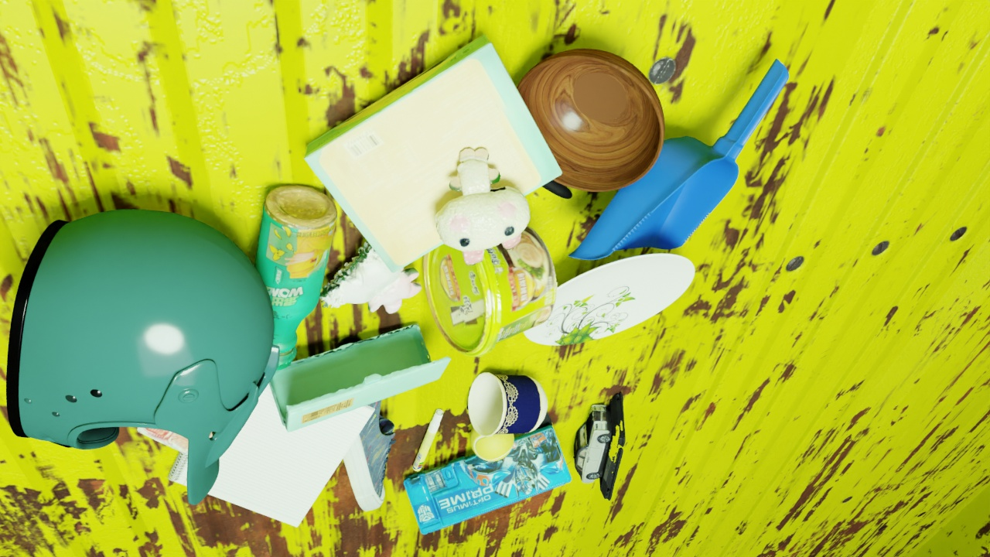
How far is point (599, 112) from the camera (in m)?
0.648
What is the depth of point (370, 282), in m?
0.753
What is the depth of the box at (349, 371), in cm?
78.7
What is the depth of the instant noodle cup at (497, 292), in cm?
76.6
